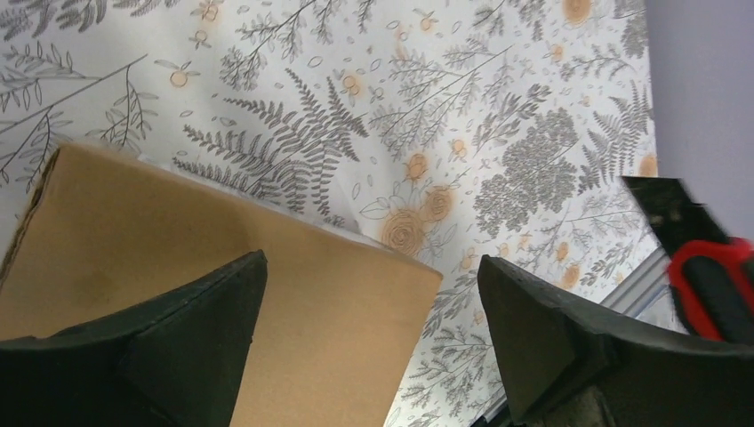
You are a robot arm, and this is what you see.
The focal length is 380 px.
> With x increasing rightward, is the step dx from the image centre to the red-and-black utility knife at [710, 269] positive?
yes
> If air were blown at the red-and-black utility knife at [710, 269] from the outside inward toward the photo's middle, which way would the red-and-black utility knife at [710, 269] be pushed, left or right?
left
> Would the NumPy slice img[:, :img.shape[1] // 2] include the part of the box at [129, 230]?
yes
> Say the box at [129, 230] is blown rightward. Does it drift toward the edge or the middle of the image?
the middle
